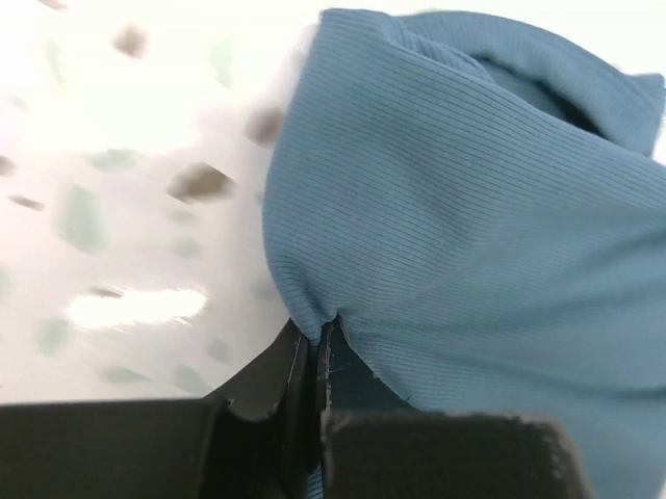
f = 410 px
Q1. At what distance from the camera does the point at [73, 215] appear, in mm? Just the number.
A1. 133

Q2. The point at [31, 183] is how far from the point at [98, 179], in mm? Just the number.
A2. 20

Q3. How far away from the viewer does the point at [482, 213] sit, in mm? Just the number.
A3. 125

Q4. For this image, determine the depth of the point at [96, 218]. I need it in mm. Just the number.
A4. 134

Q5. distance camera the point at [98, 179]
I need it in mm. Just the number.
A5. 132

